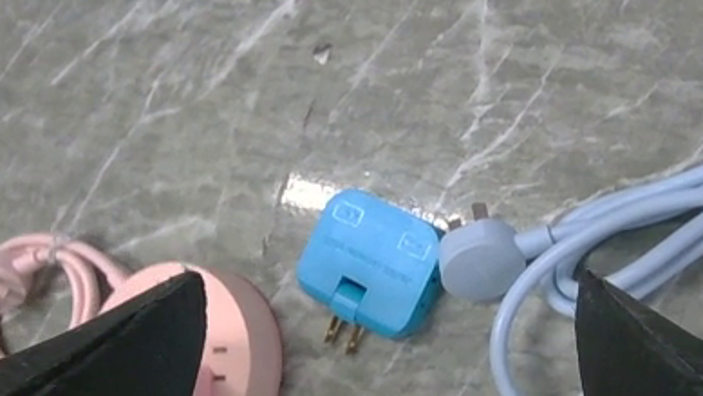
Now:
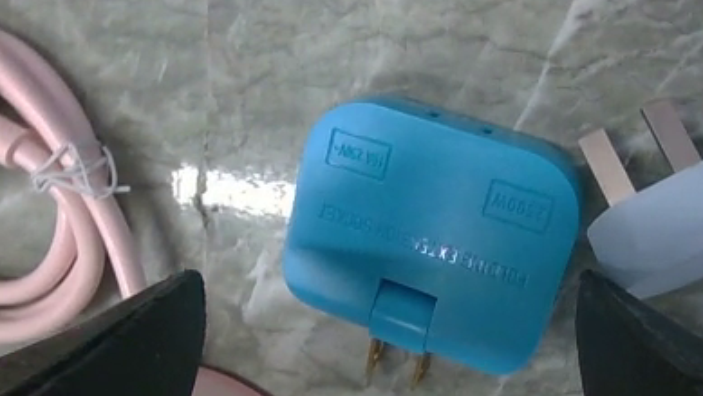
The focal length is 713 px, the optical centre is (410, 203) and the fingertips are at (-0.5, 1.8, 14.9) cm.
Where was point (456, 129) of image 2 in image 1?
[393, 206]
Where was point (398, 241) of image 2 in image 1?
[355, 257]
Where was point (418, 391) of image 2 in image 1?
[348, 361]
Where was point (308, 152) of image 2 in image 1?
[324, 211]
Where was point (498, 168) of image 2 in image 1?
[409, 226]
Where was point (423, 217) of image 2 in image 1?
[370, 247]
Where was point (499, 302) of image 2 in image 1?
[396, 293]
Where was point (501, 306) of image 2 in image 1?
[396, 295]
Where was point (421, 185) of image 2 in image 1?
[372, 231]
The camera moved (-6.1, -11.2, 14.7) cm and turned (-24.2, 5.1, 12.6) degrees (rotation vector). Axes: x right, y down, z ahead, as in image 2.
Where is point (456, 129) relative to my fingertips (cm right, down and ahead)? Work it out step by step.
Same point in image 1: (393, 206)
Lens distortion: small
Corrected for the turn = (393, 206) rotated by (24.2, -5.1, -12.6) degrees = (290, -101)
Disparity in y = -101 − 129 = -230 px
Pixels from centre = -101 − 203 = -304 px
Depth = (focal length × move down − pixels from centre × move ahead) ÷ disparity = (713 × (-11.2) − (-304) × 14.7) ÷ (-230) = (-7985.6 − (-4468.8)) ÷ (-230) = -3516.8 ÷ (-230) = 15.3 cm
Right of the camera = (x − centre x) × depth ÷ focal length = (456 − 410) × 15.3 ÷ 713 = 1.0 cm
Down from the camera = (y − centre y) × depth ÷ focal length = (129 − 203) × 15.3 ÷ 713 = -1.6 cm
From the fingertips = (right, down, depth) − fingertips = (1.0, -1.6, 15.3) − (-0.5, 1.8, 14.9) = (1.5, -3.4, 0.4) cm
Between the fingers? no
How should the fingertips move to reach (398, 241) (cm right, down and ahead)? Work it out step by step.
Same point in image 1: (355, 257)
Lens distortion: small
Corrected for the turn = (355, 257) rotated by (24.2, -5.1, -12.6) degrees = (264, -34)
Disparity in y = -34 − 241 = -275 px
Pixels from centre = -34 − 203 = -237 px
Depth = (focal length × move down − pixels from centre × move ahead) ÷ disparity = (713 × (-11.2) − (-237) × 14.7) ÷ (-275) = (-7985.6 − (-3483.9)) ÷ (-275) = -4501.7 ÷ (-275) = 16.4 cm
Right of the camera = (x − centre x) × depth ÷ focal length = (398 − 410) × 16.4 ÷ 713 = -0.3 cm
Down from the camera = (y − centre y) × depth ÷ focal length = (241 − 203) × 16.4 ÷ 713 = 0.9 cm
From the fingertips = (right, down, depth) − fingertips = (-0.3, 0.9, 16.4) − (-0.5, 1.8, 14.9) = (0.2, -0.9, 1.5) cm
Between the fingers? no
